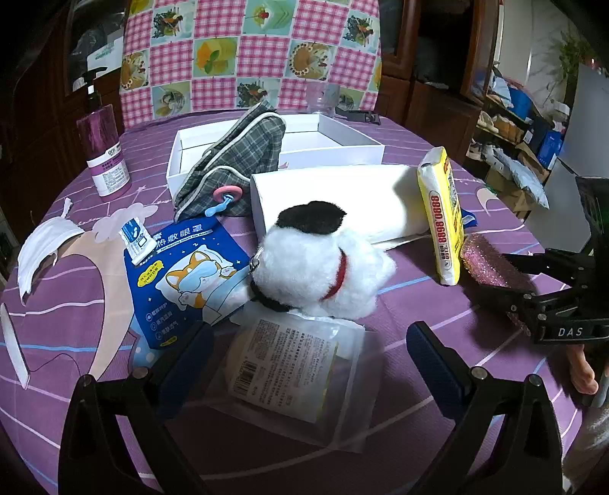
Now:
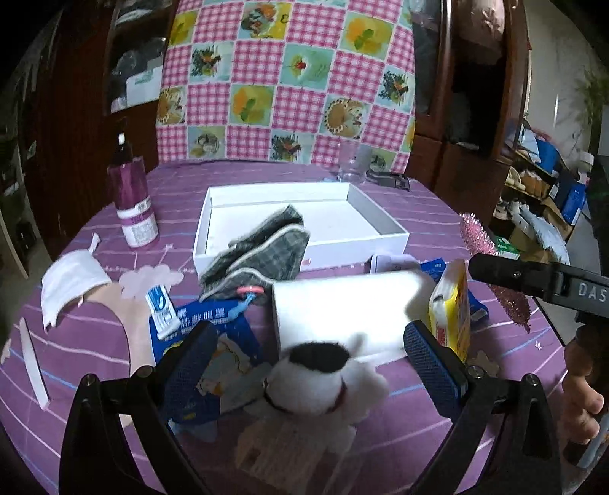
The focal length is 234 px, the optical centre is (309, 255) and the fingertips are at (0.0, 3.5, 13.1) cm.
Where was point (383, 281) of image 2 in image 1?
[367, 169]
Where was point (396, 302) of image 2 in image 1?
[383, 184]
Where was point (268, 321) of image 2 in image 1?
[249, 229]
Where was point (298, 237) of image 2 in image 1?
[275, 123]
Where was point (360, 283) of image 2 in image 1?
[343, 170]
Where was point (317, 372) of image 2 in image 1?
[309, 235]
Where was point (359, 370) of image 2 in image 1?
[356, 238]
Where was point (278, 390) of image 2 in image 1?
[266, 266]
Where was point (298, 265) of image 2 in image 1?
[276, 160]
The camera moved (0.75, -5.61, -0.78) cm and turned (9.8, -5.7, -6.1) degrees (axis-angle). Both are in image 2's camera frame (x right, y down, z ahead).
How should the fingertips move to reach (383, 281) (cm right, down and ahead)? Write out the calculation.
In image 1: (367, 169)
Lens distortion: too large to triangulate
Estimated depth: about 18.4 cm
Right of the camera: about 6.0 cm
Down from the camera: about 2.1 cm
From the fingertips = (right, down, depth) - fingertips = (6.0, 2.1, 18.4) - (0.0, 3.5, 13.1) = (6.0, -1.4, 5.3) cm
Between the fingers? no
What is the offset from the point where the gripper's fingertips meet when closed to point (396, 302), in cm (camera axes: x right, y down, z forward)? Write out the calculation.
In image 1: (383, 184)
Lens distortion: too large to triangulate
Estimated depth: about 16.9 cm
Right of the camera: about 6.7 cm
Down from the camera: about 3.6 cm
From the fingertips = (right, down, depth) - fingertips = (6.7, 3.6, 16.9) - (0.0, 3.5, 13.1) = (6.7, 0.1, 3.8) cm
Between the fingers? no
